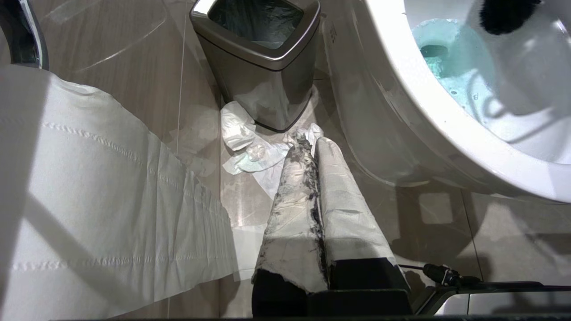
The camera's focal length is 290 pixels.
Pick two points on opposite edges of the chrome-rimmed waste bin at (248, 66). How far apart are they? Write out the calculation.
Actual size: about 23.8 cm
Edge pixels: (210, 66), (314, 66)
Size in the image = 314 - 210 = 104 px
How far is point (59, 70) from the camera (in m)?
0.248
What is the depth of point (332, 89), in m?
0.852
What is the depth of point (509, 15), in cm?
50.6
